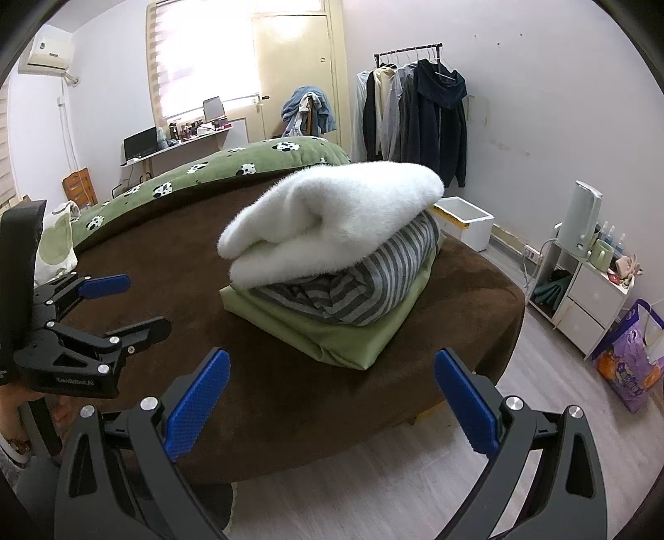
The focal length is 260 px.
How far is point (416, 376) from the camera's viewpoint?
11.95 inches

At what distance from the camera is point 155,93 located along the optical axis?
143.8 centimetres

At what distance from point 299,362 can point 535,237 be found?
135.0cm

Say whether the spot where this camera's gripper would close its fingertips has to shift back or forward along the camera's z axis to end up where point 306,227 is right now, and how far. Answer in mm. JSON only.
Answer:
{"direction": "forward", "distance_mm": 117}

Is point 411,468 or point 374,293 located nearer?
point 374,293

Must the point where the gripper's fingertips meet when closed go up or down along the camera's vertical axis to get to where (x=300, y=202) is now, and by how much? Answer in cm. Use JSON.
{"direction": "up", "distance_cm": 10.7}

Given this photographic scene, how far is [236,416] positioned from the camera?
26.0 centimetres

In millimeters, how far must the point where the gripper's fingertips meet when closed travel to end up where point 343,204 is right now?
135

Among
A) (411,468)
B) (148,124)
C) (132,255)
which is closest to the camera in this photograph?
(411,468)

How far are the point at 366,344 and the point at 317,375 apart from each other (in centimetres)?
7.4

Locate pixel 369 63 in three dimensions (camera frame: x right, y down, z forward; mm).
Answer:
(345, -1872, 1646)

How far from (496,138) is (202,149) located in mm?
2277

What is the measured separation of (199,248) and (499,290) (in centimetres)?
68.9

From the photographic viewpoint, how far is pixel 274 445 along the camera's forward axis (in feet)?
0.84

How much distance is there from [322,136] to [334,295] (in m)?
2.32

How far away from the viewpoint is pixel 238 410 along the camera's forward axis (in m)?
0.27

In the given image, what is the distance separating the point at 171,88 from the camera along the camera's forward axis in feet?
4.88

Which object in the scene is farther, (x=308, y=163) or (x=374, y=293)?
(x=308, y=163)

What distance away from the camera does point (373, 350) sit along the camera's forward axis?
0.947ft

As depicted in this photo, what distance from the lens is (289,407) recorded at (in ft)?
0.89

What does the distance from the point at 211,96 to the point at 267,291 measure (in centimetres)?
236.7

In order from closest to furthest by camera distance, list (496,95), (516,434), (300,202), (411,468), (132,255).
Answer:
(516,434) < (300,202) < (411,468) < (132,255) < (496,95)

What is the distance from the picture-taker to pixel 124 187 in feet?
5.45

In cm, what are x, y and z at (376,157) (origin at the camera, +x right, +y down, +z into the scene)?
(30.3, -79.8, 155.2)

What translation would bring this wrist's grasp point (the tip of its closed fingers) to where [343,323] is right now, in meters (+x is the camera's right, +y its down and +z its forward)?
(0.015, 0.018, 0.173)

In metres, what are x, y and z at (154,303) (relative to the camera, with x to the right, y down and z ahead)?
(-0.365, 0.053, 0.438)
